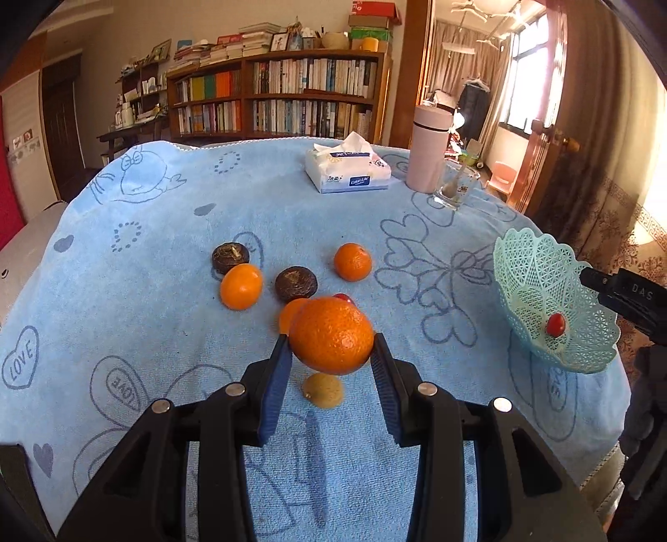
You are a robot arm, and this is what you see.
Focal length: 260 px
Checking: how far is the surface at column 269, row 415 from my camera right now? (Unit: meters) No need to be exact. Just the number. 0.07
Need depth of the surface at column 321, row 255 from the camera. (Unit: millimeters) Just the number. 288
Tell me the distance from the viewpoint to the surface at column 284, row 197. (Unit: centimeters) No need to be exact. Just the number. 37
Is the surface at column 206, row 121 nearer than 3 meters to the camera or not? yes
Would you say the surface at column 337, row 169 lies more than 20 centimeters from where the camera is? yes
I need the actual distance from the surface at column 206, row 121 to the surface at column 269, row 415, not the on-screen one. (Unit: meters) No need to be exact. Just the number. 2.01
